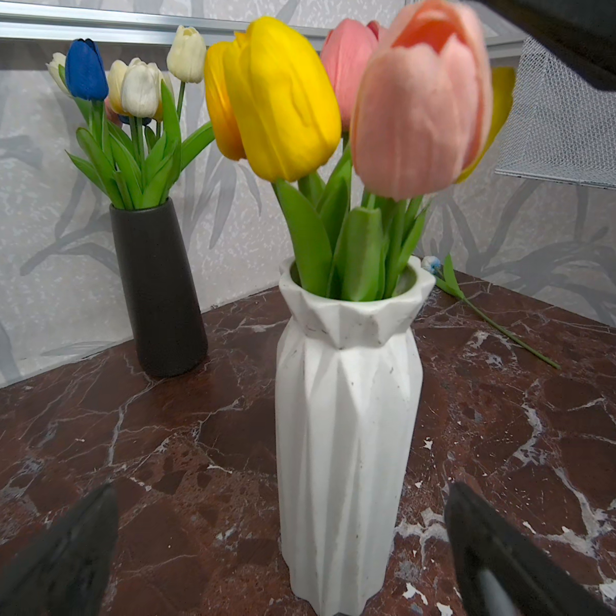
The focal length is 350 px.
In camera directions, the black vase seen at column 154, row 266 must be moved to the white vase seen at column 349, row 370 by 7 in right, 3 in down and 10 in back.
Which way the flower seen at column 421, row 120 moves to reach the black vase seen at column 154, row 266, left or right in the image: left.
the flower is the destination; in depth from the camera, the black vase seen at column 154, row 266 goes closer
The answer for where the flower is vertically in the image relative to the white vase seen at column 349, row 370 is up.
